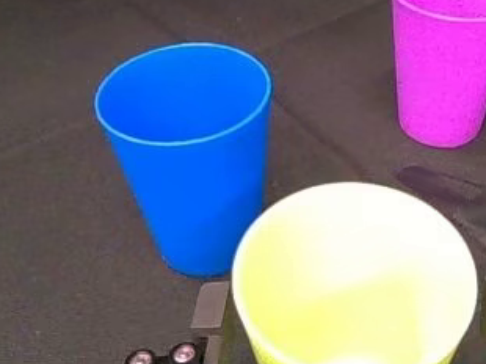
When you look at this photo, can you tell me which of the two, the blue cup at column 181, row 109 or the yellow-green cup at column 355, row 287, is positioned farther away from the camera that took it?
The blue cup
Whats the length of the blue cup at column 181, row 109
9.2 centimeters
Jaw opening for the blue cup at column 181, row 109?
5.4 centimeters
